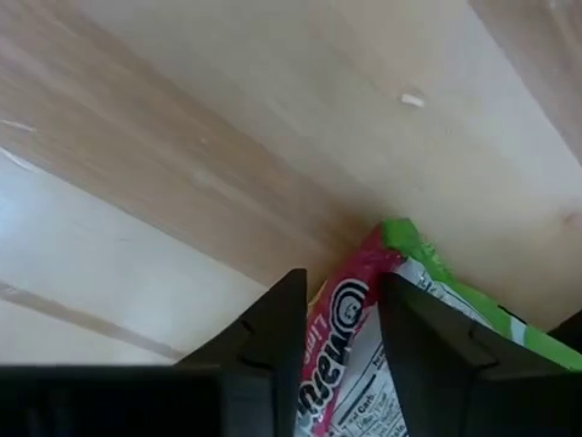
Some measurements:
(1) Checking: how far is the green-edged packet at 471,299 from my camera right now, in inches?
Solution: About 4.2 in.
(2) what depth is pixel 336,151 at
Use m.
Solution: Its depth is about 0.101 m.
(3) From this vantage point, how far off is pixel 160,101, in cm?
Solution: 8.8 cm.
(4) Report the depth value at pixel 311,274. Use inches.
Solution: Around 4.9 in.
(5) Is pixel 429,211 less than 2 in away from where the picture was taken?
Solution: no
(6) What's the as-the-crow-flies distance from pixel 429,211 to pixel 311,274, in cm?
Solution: Approximately 4.1 cm.
